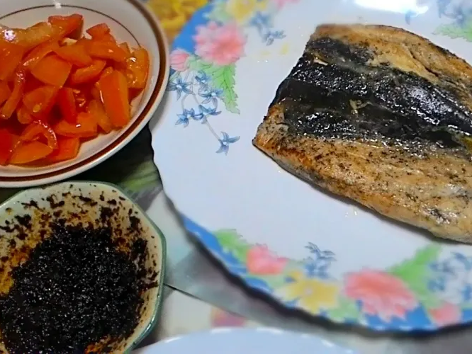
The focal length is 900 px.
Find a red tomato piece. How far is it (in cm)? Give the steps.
Position in the image: (115, 98)
Edges: (110, 72), (121, 127)
Span in the image = sqrt((121 - 110)^2 + (127 - 72)^2) = 56 px
Physical span: about 3.1 cm
Depth = focal length * physical span / span in the image = 900 * 3.1 / 56 = 49.8 cm
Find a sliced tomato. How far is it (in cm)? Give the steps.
Position in the image: (30, 152)
Edges: (10, 158), (51, 148)
Span in the image = sqrt((51 - 10)^2 + (158 - 148)^2) = 42 px
Physical span: about 2.3 cm
Depth = focal length * physical span / span in the image = 900 * 2.3 / 42 = 49.3 cm
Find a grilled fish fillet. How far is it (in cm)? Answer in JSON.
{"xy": [397, 129], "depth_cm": 49.4}
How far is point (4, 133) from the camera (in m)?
0.507
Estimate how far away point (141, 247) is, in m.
0.457
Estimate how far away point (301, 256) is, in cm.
47.2
